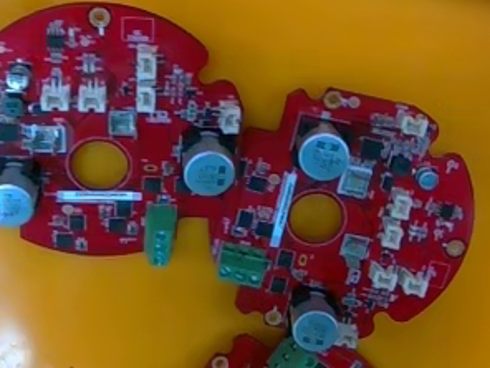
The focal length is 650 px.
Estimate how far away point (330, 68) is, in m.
0.218
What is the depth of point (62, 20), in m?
0.191
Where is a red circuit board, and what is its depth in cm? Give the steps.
Location: (389, 150)
Edges: (326, 291), (372, 98)
Apparent size = √((372 − 326)² + (291 − 98)²) = 198 px
Physical size ≈ 7.2 cm
Distance = focal length × physical size / apparent size = 650 × 7.2 / 198 = 23.6 cm
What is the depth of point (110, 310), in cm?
24.1
